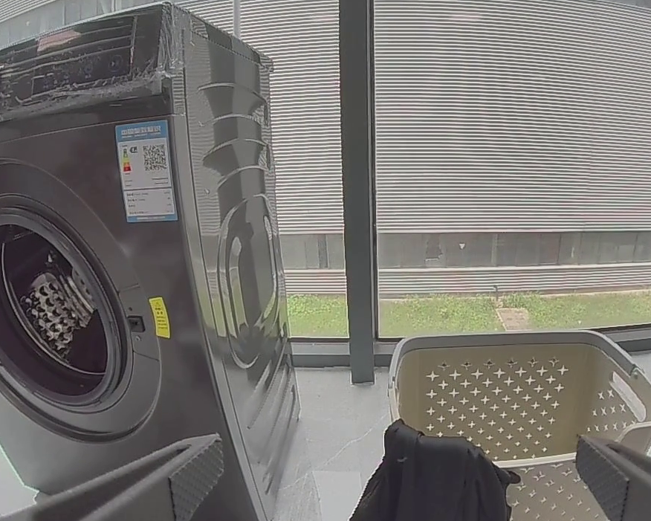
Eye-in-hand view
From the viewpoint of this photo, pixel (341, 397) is 40.8 inches away.
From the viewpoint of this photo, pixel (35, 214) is 18.6 inches away.
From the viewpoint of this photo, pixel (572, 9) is 30.0 inches away.
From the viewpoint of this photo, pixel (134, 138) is 15.9 inches away.
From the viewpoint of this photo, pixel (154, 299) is 18.5 inches away.
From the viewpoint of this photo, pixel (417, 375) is 25.4 inches away.
